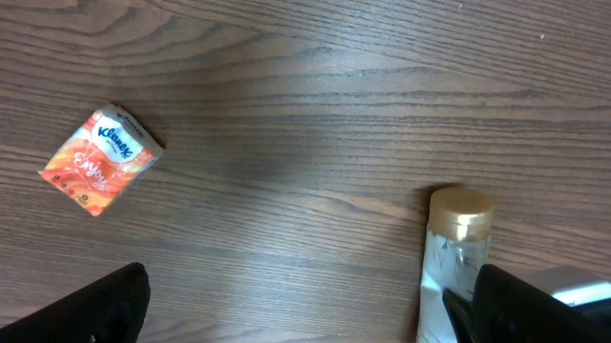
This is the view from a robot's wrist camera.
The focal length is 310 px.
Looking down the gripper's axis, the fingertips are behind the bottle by 14.7 cm.
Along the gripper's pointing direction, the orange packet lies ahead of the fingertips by 14.2 cm.
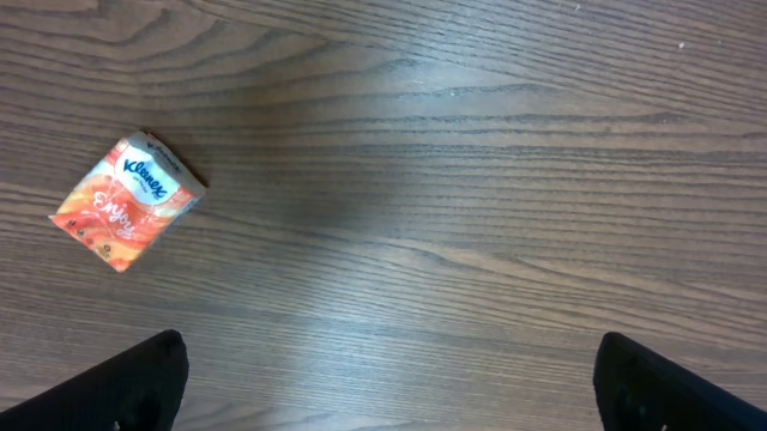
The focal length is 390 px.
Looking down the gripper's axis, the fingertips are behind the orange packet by 14.3 cm.
